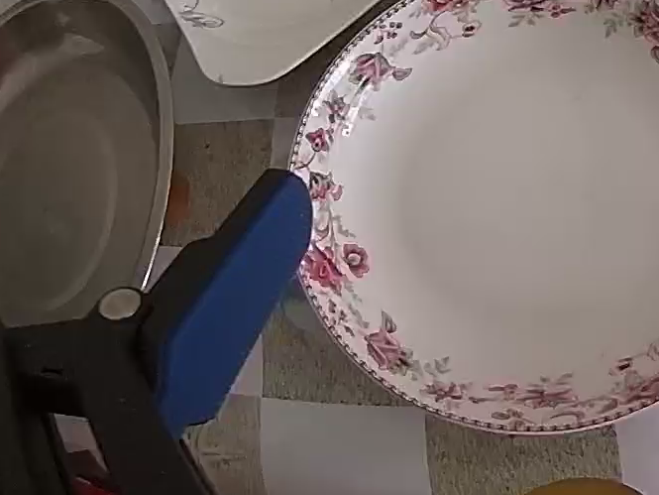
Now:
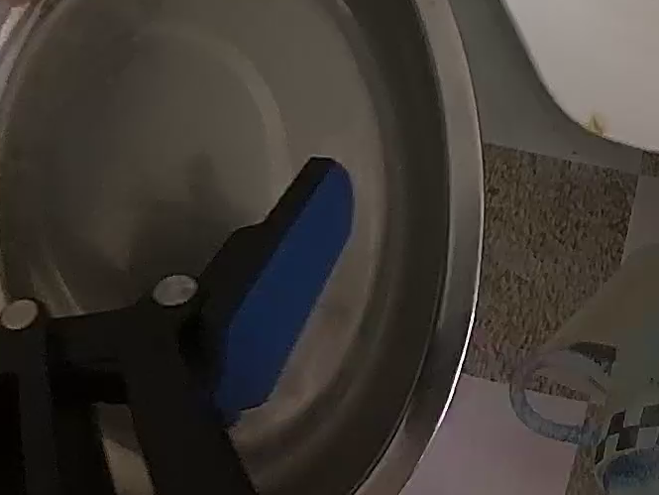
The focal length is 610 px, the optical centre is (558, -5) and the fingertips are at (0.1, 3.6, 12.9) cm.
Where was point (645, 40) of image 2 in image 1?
[259, 43]
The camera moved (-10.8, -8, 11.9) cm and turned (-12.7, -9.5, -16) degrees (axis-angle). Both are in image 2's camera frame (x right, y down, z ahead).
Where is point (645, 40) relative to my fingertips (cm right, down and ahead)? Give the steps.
Match in image 1: (259, 43)
Lens distortion: too large to triangulate
Depth ≈ 14.9 cm
Right of the camera = (x − centre x) × depth ÷ focal length = (645 − 558) × 14.9 ÷ 610 = 2.1 cm
Down from the camera = (y − centre y) × depth ÷ focal length = (40 − (-5)) × 14.9 ÷ 610 = 1.1 cm
From the fingertips = (right, down, depth) − fingertips = (2.1, 1.1, 14.9) − (0.1, 3.6, 12.9) = (2.0, -2.5, 2.0) cm
Would the fingertips close on that exact spot? no
